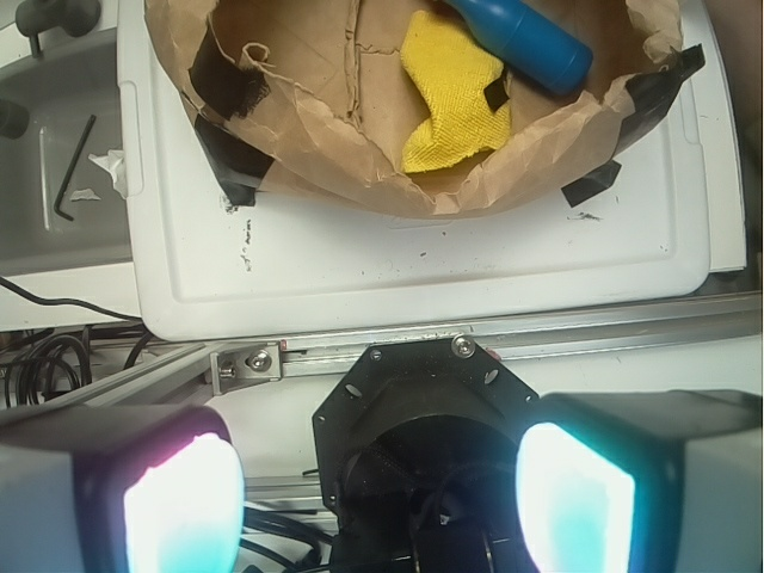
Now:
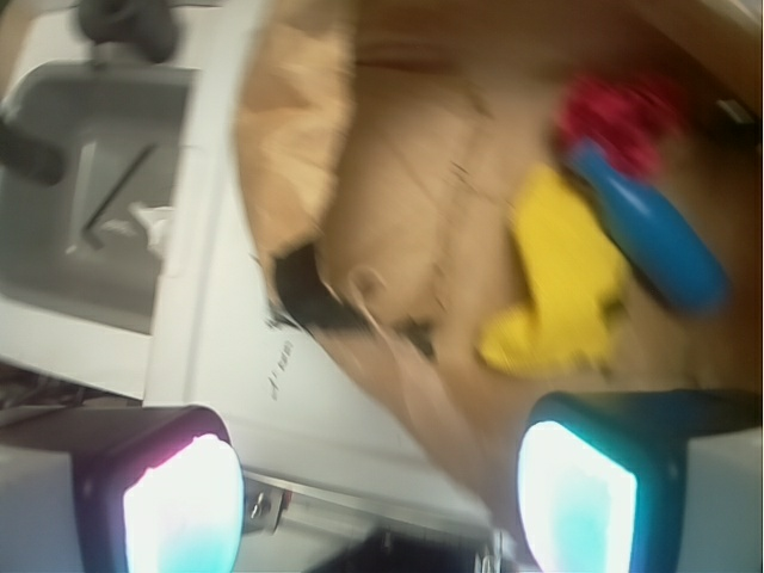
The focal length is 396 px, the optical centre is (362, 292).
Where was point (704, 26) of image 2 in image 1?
out of view
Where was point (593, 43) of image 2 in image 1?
out of view
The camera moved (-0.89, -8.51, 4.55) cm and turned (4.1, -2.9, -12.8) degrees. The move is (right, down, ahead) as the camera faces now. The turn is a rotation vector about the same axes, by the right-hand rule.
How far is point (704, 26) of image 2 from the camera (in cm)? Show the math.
In image 1: out of view, so can't triangulate
Estimated depth ~ 15.4 cm
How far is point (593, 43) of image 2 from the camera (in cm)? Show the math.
In image 1: out of view, so can't triangulate
Estimated depth ~ 20.7 cm
